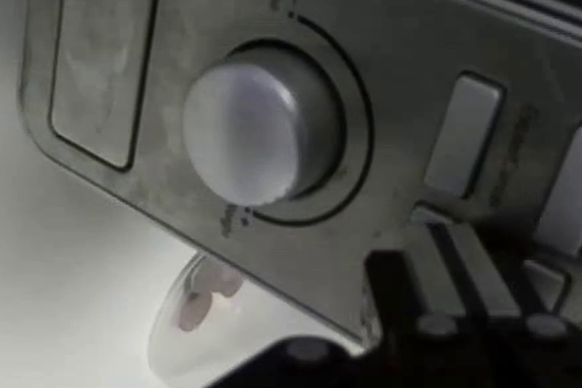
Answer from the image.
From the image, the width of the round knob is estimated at 3.0cm.
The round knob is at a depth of 17.2cm.
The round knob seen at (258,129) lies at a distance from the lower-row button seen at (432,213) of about 3.4cm.
